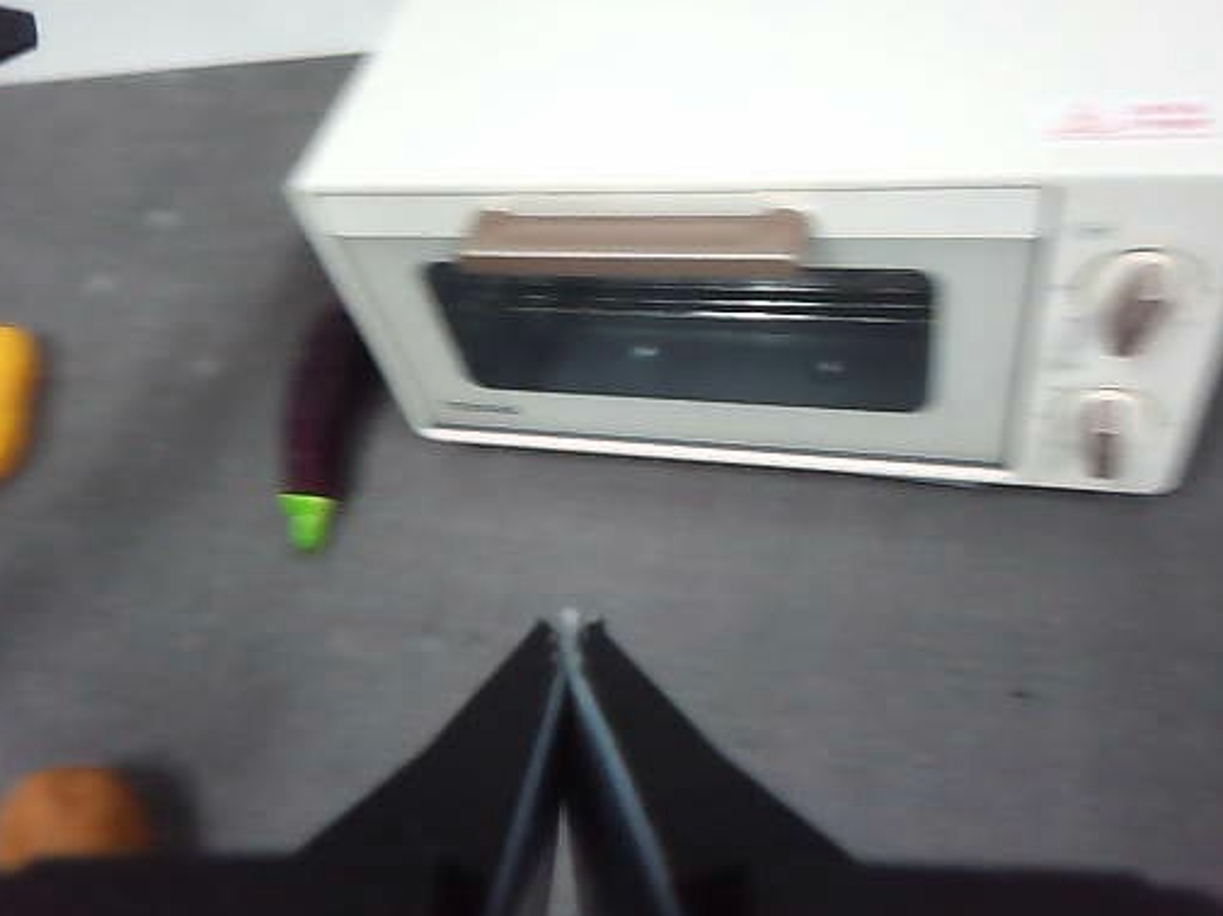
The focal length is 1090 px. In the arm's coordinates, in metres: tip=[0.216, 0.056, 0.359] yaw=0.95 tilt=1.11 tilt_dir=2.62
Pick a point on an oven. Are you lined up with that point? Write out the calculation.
Oven: pixel (800, 100)
Spot straight below the gripper: below the image
Error right in the image ≈ 0.060 m
Error up in the image ≈ 0.313 m
Image right, in the arm's axes = (cos(yaw), sin(yaw)) = (cos(0.95), sin(0.95)) = (0.582, 0.813)
Image up, in the arm's axes = (-sin(yaw), cos(yaw)) = (-0.813, 0.582)
Move = error right · image right + error up · image up = 0.060 · (0.582, 0.813) + 0.313 · (-0.813, 0.582) = (-0.220, 0.231) m
New position = tip + move = (0.216, 0.056) + (-0.220, 0.231) = (-0.004, 0.287) m
Distance to move = √((-0.220)² + 0.231²) = 0.319 m
Lined up (within 0.02 m)? 0.319 ≥ 0.02, so no
